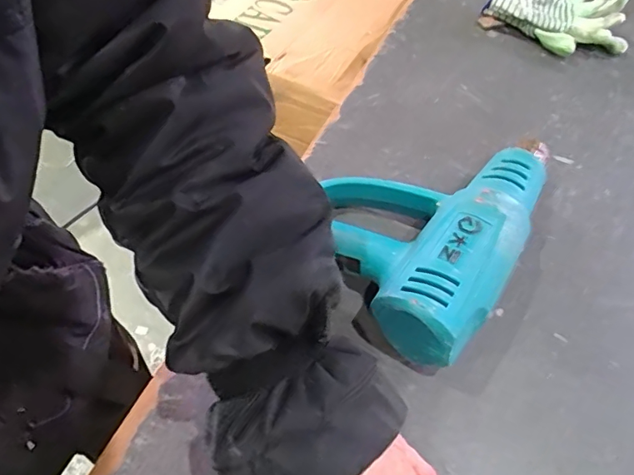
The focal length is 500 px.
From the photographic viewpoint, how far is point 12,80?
205mm

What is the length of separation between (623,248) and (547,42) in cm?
31.9

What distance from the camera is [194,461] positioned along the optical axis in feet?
1.21

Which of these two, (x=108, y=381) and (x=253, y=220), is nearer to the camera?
(x=253, y=220)

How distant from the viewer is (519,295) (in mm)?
448

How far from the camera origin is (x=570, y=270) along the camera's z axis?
0.47 metres

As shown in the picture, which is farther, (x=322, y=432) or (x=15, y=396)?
(x=15, y=396)

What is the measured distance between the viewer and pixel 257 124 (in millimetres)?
287

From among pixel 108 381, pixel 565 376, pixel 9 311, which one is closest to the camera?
pixel 9 311

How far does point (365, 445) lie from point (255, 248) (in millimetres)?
115

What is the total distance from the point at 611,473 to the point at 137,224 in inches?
14.60

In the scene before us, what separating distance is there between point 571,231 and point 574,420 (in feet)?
0.61

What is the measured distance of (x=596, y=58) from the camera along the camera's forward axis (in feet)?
2.14

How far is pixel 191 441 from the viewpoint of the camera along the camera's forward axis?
379 mm

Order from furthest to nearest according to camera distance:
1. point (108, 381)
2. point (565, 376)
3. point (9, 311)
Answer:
1. point (108, 381)
2. point (565, 376)
3. point (9, 311)

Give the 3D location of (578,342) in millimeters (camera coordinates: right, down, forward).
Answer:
(224, 89, 425)

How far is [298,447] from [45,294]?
0.817 feet

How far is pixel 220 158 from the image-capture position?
0.27m

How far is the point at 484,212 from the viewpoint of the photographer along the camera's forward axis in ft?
1.33

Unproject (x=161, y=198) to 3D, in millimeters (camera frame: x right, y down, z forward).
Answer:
(-77, -20, 253)

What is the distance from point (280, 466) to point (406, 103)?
45.0cm

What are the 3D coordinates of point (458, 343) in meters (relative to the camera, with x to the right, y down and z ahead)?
(0.101, 0.076, 0.360)
